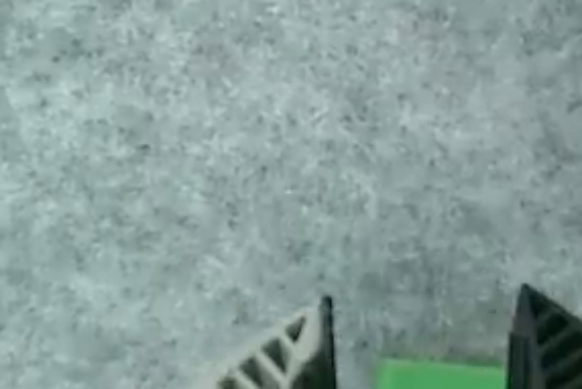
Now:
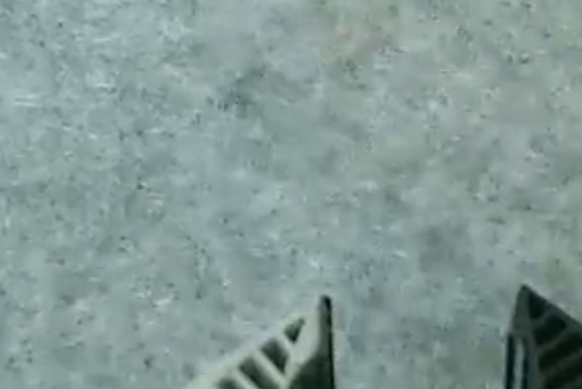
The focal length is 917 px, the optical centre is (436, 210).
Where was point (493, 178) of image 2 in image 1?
[22, 25]
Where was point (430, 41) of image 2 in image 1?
out of view
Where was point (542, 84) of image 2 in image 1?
out of view
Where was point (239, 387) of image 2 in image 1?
on the gripper
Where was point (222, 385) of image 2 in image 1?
on the gripper
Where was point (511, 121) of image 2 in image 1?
out of view
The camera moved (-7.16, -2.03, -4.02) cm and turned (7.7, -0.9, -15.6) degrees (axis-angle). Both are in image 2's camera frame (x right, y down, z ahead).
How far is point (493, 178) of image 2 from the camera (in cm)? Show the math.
Same point in image 1: (22, 25)
Lens distortion: small
Corrected for the turn = (22, 25) rotated by (-7.7, 0.9, 15.6) degrees = (96, 51)
Disparity in x = 96 - 493 = -397 px
Pixels from centre = 96 - 436 = -340 px
Depth = (focal length * move right - pixels from centre * move ahead) / disparity = (917 * (-7.16) - (-340) * (-4.02)) / (-397) = (-6565.72 - 1366.8) / (-397) = -7932.52 / (-397) = 20.0 cm
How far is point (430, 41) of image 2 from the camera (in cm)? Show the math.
Same point in image 1: out of view, so can't triangulate
Depth ~ 20.5 cm
